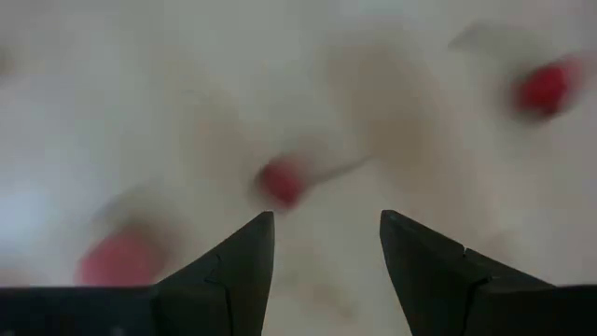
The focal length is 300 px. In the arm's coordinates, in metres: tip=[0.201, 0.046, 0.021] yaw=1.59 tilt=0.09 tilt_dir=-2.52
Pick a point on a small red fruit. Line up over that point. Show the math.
Small red fruit: at (281, 182)
Spot straight below the gripper: (325, 185)
Gap right in the picture ~ -0.020 m
Gap up in the picture ~ 0.004 m
Picture right, in the arm's axes = (cos(yaw), sin(yaw)) = (cos(1.59), sin(1.59)) = (-0.019, 1.000)
Picture up, in the arm's axes = (-sin(yaw), cos(yaw)) = (-1.000, -0.019)
Move = gap right * picture right + gap up * picture up = -0.020 * (-0.019, 1.000) + 0.004 * (-1.000, -0.019) = (-0.004, -0.020) m
New position = tip + move = (0.201, 0.046) + (-0.004, -0.020) = (0.197, 0.026) m
Length of the move = sqrt((-0.004)**2 + (-0.020)**2) = 0.02040 m
Lined up before moving (within 0.02 m)? 0.02040 >= 0.02, so no
